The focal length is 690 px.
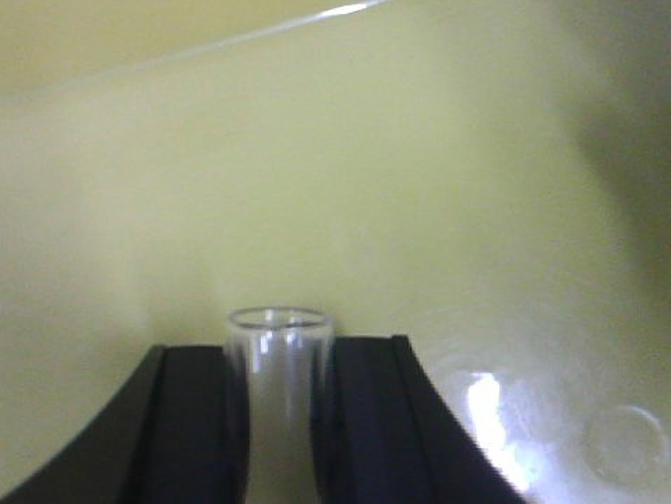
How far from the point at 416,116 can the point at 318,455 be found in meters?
0.089

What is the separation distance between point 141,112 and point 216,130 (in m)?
0.019

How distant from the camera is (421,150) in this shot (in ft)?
0.541

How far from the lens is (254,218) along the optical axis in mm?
159

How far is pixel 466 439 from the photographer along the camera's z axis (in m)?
0.086

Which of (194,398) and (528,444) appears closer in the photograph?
(194,398)

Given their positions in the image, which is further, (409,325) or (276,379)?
(409,325)

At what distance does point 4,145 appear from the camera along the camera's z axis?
0.157 meters

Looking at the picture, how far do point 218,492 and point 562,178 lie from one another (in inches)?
4.69

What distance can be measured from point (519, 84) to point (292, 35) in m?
0.057

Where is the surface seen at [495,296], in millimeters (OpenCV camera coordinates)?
(36, 10, 159)

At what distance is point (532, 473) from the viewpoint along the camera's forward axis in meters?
0.152

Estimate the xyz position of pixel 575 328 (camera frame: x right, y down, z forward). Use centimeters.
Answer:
(5.3, 1.7, 15.9)

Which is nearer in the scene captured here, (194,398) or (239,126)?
(194,398)

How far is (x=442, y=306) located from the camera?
0.518ft

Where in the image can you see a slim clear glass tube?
(281,332)

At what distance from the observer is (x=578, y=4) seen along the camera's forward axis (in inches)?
6.91

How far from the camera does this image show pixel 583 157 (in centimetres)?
16.8
